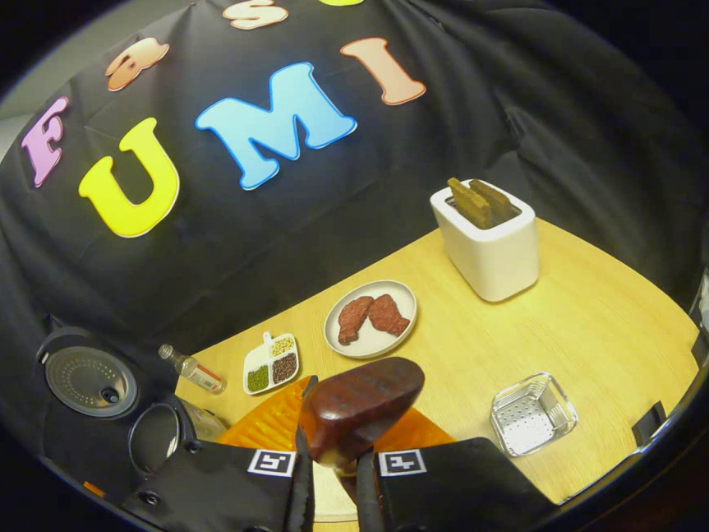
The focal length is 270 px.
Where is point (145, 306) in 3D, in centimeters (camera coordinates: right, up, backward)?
(-66.4, -14.4, -63.6)

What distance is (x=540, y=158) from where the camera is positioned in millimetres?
659

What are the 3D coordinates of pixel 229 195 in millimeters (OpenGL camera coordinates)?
(-329, 217, -624)

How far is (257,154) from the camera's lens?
0.606 meters

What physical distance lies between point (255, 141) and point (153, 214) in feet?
1.186

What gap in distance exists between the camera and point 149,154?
48.6cm

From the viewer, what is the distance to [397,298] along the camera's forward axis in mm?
566

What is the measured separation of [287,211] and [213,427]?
0.616 metres

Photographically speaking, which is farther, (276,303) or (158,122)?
(276,303)

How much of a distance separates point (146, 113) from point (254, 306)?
2.515ft

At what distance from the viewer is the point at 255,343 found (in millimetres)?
667

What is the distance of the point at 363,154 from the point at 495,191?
1.443 ft

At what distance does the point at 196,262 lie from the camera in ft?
2.161

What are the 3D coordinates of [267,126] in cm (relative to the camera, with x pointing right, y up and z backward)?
(-22.2, 42.3, -58.0)

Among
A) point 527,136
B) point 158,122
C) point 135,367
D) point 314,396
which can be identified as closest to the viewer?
point 314,396

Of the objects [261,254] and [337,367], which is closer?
[337,367]

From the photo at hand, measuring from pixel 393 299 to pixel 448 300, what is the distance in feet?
0.399

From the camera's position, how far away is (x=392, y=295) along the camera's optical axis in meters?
0.580

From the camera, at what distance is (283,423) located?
0.082 metres

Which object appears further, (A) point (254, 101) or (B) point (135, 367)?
(A) point (254, 101)

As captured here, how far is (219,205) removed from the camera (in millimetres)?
626

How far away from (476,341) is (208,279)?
27.77 inches

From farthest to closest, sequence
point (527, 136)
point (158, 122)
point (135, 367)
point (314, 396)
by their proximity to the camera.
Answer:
point (527, 136)
point (158, 122)
point (135, 367)
point (314, 396)
